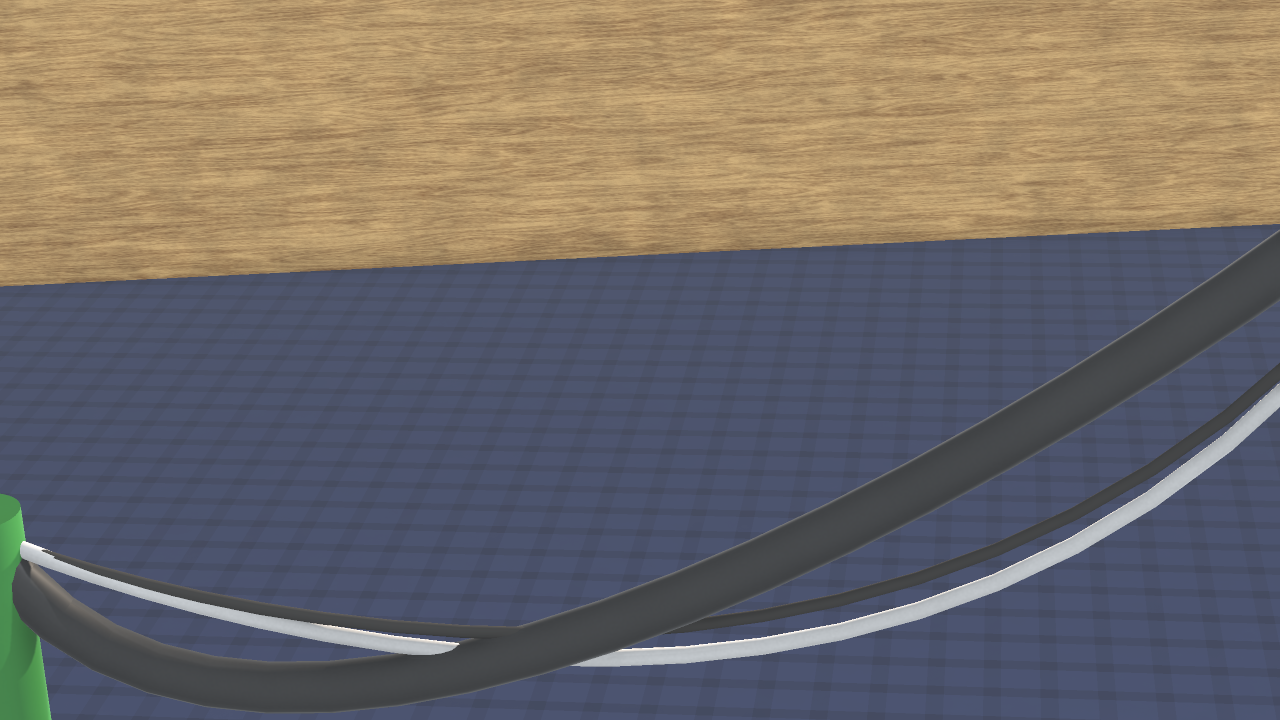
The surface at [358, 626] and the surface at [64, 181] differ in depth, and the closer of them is the surface at [358, 626].
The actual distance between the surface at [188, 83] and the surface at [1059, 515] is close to 3.13 m.
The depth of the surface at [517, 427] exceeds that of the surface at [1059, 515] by 2.57 m.
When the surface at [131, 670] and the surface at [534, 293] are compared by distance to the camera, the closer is the surface at [131, 670].
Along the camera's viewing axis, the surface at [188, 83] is 3.59 m out.
